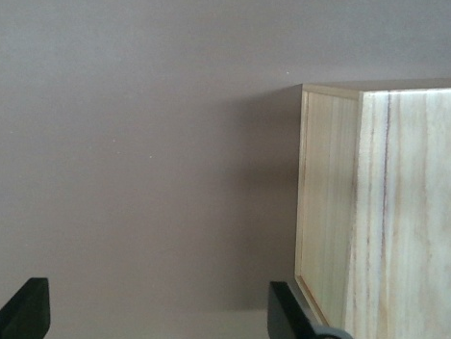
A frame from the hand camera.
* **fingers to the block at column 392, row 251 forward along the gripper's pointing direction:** 0.262 m
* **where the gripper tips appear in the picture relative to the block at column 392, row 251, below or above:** below
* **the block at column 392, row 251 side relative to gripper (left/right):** right
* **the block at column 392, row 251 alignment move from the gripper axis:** right by 0.254 m and down by 0.065 m
